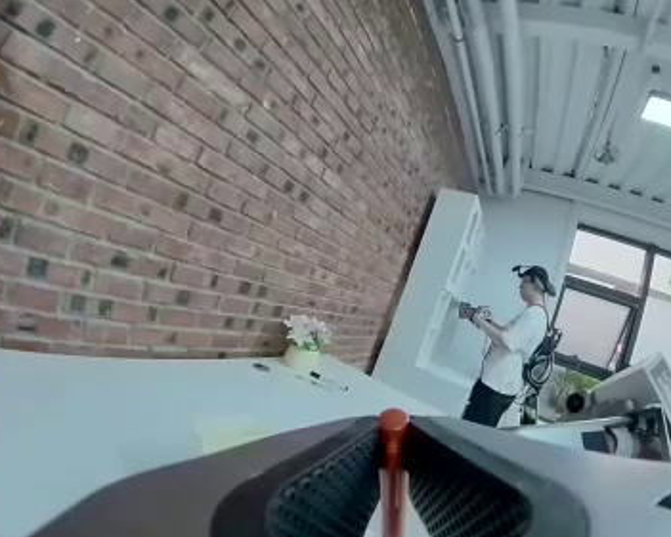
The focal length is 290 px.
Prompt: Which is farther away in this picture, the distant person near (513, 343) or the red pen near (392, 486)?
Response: distant person

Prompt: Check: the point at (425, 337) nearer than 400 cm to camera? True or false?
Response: true

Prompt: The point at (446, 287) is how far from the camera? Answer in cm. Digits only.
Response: 165.5

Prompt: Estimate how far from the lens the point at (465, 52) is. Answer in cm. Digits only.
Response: 127.5

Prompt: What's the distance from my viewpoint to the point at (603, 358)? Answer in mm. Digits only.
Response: 2074

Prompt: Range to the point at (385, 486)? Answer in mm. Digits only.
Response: 98

